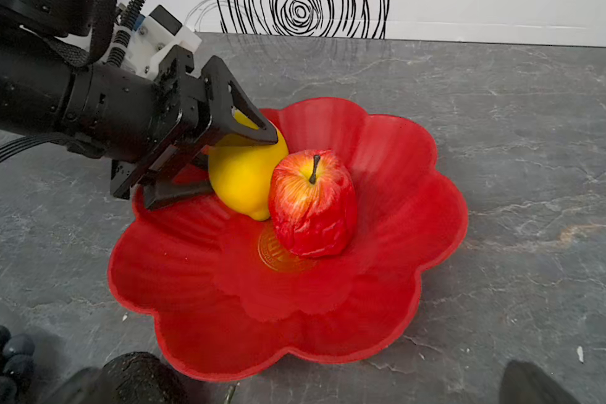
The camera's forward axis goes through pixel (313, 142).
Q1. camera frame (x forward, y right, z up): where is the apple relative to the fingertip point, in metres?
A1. 0.190, 0.006, 0.022

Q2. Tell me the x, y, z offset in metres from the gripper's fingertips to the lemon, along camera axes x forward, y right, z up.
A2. 0.239, -0.050, 0.038

